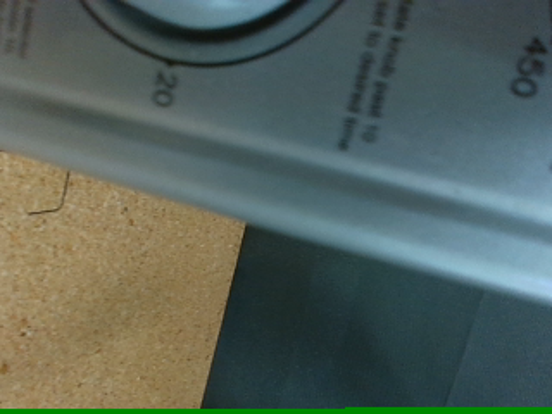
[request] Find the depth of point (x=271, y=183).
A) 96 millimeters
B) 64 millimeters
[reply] B
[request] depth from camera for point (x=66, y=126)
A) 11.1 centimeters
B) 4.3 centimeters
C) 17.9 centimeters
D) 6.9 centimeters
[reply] D
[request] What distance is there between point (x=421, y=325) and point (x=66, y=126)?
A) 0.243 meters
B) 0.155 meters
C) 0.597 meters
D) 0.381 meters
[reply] D
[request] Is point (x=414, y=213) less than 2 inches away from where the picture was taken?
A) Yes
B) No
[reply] B
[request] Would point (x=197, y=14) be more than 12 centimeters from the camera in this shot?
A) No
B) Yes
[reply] A
